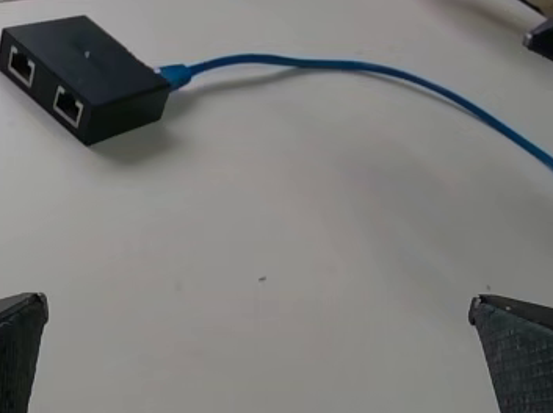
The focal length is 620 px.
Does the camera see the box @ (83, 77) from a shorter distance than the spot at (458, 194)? Yes
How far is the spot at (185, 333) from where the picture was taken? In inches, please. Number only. 7.6
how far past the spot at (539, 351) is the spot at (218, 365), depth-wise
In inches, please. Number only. 4.0
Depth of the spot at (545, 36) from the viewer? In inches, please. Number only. 11.4
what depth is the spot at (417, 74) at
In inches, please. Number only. 17.2
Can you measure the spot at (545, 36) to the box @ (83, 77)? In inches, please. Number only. 7.8
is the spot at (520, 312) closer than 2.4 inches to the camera No
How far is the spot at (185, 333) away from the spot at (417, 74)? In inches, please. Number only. 11.9
